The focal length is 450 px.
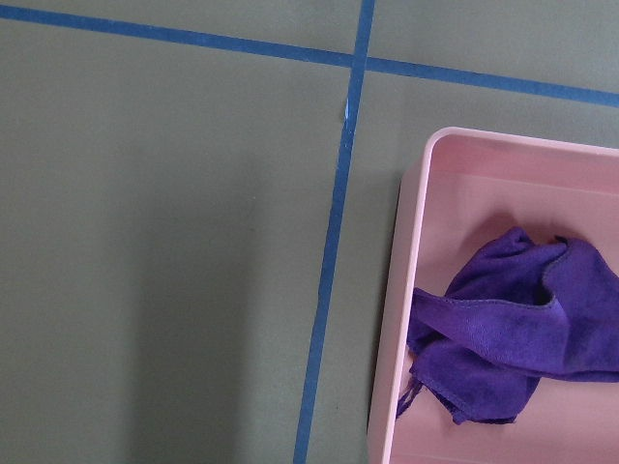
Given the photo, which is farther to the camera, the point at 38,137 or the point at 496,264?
the point at 38,137

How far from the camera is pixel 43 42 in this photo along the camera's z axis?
0.344 meters

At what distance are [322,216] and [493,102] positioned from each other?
159 mm

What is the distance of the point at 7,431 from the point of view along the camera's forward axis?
0.355 meters

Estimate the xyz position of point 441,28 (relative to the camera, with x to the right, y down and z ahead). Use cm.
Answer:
(10.1, -15.6, 34.5)

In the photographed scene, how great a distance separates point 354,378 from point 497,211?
0.172m

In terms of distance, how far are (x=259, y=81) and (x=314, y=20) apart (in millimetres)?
63

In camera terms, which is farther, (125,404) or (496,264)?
(125,404)

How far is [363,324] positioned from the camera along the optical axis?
1.157 feet

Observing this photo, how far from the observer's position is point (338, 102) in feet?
1.137

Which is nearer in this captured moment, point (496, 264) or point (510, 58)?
point (496, 264)

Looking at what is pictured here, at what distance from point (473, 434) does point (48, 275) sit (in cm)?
35.7

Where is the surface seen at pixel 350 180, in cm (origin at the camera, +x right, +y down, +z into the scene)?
(3.1, -3.9, 34.9)

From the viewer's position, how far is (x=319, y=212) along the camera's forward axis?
35.0 centimetres

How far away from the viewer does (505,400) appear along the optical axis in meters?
0.332

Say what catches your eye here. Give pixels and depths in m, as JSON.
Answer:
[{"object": "cloth", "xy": [513, 337], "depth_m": 0.303}]

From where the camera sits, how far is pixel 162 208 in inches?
13.74

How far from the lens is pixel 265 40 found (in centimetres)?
34.5
